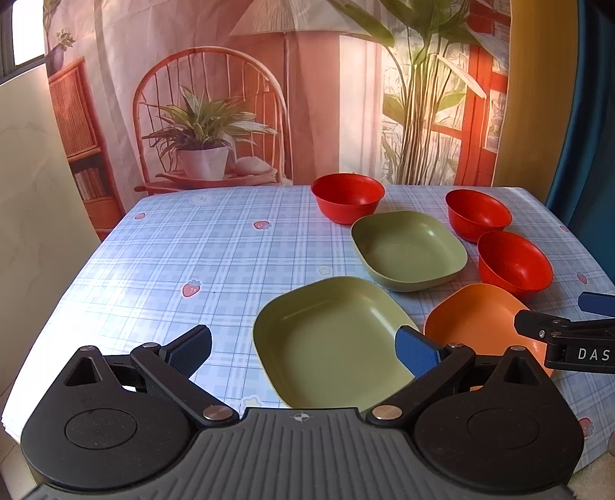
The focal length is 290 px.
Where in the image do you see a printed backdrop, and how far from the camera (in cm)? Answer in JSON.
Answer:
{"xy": [231, 96], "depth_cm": 56.8}

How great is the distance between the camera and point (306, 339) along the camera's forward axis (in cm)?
29.4

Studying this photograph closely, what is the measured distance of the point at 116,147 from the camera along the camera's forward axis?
26.25 inches

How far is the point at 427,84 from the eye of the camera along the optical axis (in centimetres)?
49.7

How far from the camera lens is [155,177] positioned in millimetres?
729

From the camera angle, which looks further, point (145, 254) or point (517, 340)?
point (145, 254)

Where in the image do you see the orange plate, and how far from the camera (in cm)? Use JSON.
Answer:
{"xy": [477, 315], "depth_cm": 29.1}

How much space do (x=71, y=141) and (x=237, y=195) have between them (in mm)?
657

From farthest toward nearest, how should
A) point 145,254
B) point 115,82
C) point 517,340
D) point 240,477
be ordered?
1. point 115,82
2. point 145,254
3. point 517,340
4. point 240,477

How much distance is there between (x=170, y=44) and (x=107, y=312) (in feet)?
1.946

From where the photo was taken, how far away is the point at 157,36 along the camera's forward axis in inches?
18.14

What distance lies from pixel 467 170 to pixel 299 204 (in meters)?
0.436

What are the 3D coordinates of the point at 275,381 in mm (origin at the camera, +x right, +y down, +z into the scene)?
(-23, 111, 245)

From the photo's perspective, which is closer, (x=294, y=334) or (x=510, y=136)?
(x=294, y=334)

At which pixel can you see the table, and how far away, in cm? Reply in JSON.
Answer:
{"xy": [173, 262], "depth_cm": 41.2}

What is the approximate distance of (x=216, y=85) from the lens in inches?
21.58

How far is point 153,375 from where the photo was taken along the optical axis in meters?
0.073

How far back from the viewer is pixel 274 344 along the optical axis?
28.4 cm

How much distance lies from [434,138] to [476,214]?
0.795ft

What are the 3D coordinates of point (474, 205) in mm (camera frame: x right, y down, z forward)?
(309, -95, 441)
